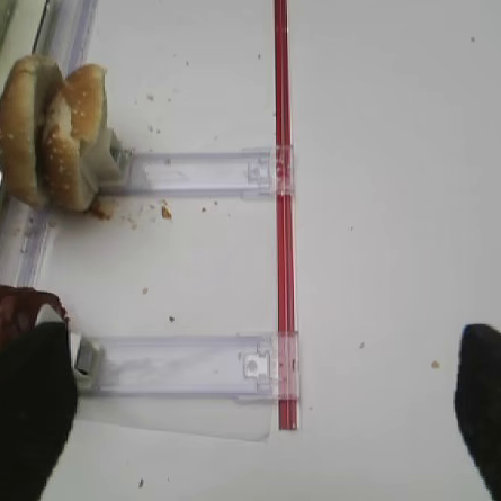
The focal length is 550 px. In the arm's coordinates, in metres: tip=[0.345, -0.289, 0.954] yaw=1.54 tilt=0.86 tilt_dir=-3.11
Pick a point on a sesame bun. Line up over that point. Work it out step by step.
Sesame bun: at (34, 81)
Spot straight below the gripper: (289, 449)
Gap right in the picture: about -0.132 m
Gap up in the picture: about 0.176 m
Picture right, in the arm's axes = (cos(yaw), sin(yaw)) = (cos(1.54), sin(1.54)) = (0.031, 1.000)
Picture up, in the arm's axes = (-sin(yaw), cos(yaw)) = (-1.000, 0.031)
Move = gap right * picture right + gap up * picture up = -0.132 * (0.031, 1.000) + 0.176 * (-1.000, 0.031) = (-0.180, -0.127) m
Goal = tip + move = (0.345, -0.289) + (-0.180, -0.127) = (0.165, -0.416) m
Length of the move = sqrt((-0.180)^2 + (-0.127)^2) = 0.220 m
Lined up already (within 0.02 m)? 0.220 >= 0.02, so no
